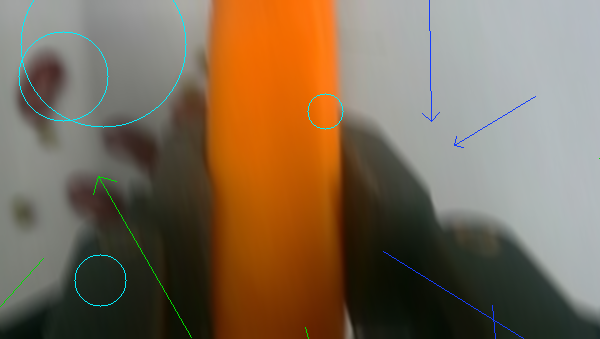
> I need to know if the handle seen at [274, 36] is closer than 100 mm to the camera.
yep
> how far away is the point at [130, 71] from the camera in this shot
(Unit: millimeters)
Maybe 135 mm.
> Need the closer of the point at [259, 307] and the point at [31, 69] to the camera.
It looks like the point at [259, 307] is nearer.
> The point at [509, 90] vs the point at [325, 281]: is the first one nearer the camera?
nope
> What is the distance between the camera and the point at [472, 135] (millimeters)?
It's roughly 190 mm from the lens.
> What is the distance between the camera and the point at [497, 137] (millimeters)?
Approximately 195 mm.
